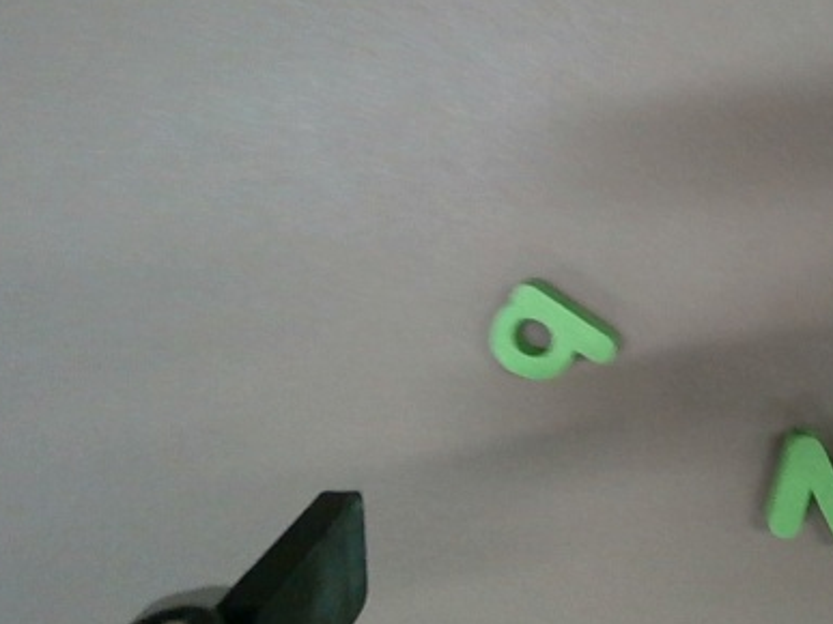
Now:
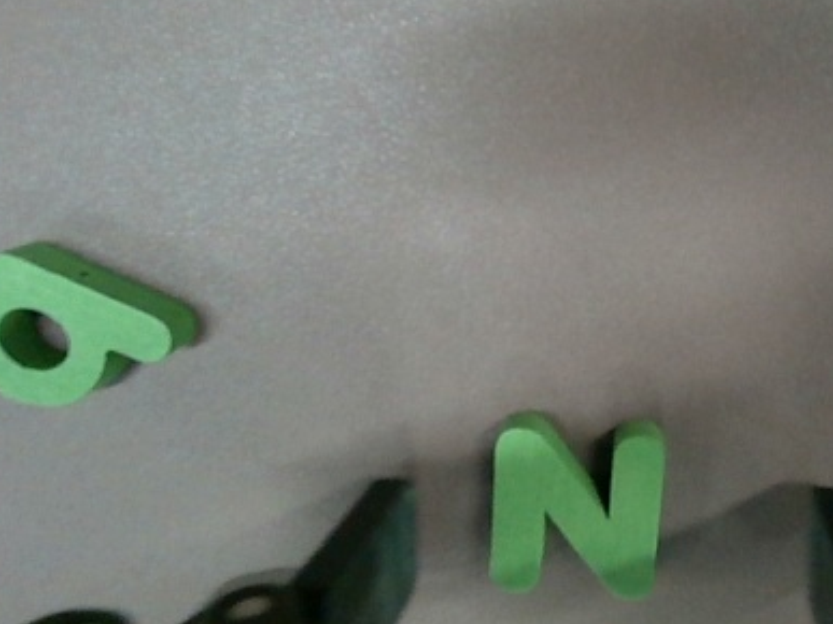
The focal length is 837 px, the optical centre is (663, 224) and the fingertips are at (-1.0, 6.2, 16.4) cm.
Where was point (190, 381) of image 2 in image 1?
[619, 375]
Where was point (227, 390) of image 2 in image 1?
[633, 384]
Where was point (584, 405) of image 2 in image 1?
out of view
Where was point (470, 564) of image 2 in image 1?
[750, 515]
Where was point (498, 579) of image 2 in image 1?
[773, 527]
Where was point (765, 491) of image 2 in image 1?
out of view
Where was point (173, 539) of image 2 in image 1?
[598, 470]
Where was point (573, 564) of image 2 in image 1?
[821, 525]
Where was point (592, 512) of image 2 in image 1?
out of view
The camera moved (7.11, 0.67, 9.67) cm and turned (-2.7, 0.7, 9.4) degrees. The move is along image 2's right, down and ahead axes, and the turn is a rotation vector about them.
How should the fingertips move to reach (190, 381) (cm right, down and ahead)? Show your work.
Same point in image 1: (619, 375)
Lens distortion: small
Without the rotation = (619, 375) rotated by (2.7, -0.7, -9.4) degrees = (631, 341)
Disparity in x = 631 - 190 = 441 px
Pixels from centre = 631 - 663 = -32 px
Depth = (focal length * move right - pixels from centre * move ahead) / disparity = (837 * 7.11 - (-32) * 9.67) / 441 = (5951.07 - (-309.44)) / 441 = 6260.51 / 441 = 14.2 cm
Right of the camera = (x - centre x) * depth / focal length = (190 - 663) * 14.2 / 837 = -8.0 cm
Down from the camera = (y - centre y) * depth / focal length = (381 - 224) * 14.2 / 837 = 2.7 cm
Offset = (right, down, depth) - fingertips = (-8.0, 2.7, 14.2) - (-1.0, 6.2, 16.4) = (-7.0, -3.5, -2.2) cm
Between the fingers? no
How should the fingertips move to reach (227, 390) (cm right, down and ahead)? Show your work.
Same point in image 1: (633, 384)
Lens distortion: small
Without the rotation = (633, 384) rotated by (2.7, -0.7, -9.4) degrees = (646, 347)
Disparity in x = 646 - 227 = 419 px
Pixels from centre = 646 - 663 = -17 px
Depth = (focal length * move right - pixels from centre * move ahead) / disparity = (837 * 7.11 - (-17) * 9.67) / 419 = (5951.07 - (-164.39)) / 419 = 6115.46 / 419 = 14.6 cm
Right of the camera = (x - centre x) * depth / focal length = (227 - 663) * 14.6 / 837 = -7.6 cm
Down from the camera = (y - centre y) * depth / focal length = (390 - 224) * 14.6 / 837 = 2.9 cm
Offset = (right, down, depth) - fingertips = (-7.6, 2.9, 14.6) - (-1.0, 6.2, 16.4) = (-6.6, -3.3, -1.8) cm
Between the fingers? no
